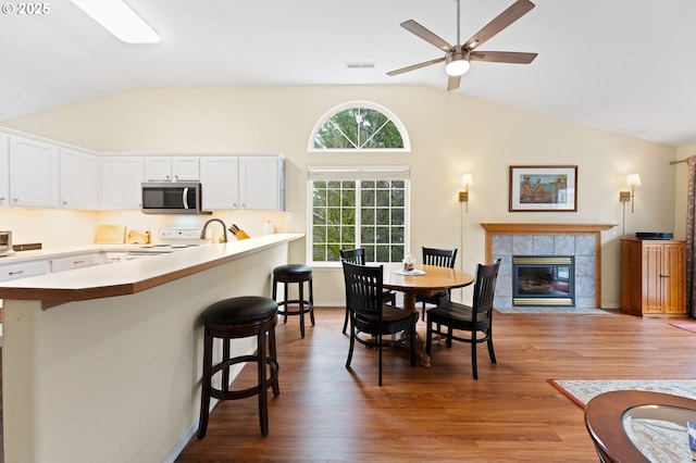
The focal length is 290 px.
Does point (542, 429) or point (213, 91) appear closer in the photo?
point (542, 429)

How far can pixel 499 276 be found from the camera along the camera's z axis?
4328 millimetres

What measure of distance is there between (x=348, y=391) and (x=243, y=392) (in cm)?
86

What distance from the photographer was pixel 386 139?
4.39 metres

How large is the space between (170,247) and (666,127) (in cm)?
678

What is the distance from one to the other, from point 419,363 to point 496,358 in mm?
773

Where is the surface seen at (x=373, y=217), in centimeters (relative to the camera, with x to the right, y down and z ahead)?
(39, -21, 444)

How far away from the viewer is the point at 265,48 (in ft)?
10.8

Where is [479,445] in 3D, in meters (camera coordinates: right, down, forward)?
(0.77, 1.25, 1.70)

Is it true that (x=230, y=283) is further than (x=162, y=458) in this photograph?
Yes

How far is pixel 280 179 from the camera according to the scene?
4043mm

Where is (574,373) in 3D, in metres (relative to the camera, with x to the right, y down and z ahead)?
(1.93, 1.21, 2.47)

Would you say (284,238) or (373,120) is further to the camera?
(373,120)

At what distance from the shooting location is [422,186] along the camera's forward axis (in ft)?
14.1

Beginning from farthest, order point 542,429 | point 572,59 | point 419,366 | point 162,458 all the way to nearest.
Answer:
point 572,59, point 419,366, point 542,429, point 162,458

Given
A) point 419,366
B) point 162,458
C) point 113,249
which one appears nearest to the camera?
point 162,458

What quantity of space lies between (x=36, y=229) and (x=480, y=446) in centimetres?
515

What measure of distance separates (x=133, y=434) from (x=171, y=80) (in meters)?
4.43

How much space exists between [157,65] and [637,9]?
4.96 m

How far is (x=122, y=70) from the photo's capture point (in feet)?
12.3

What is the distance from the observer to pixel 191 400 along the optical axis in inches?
68.8

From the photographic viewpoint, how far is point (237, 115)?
431 centimetres

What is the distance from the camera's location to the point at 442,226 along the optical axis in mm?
4324
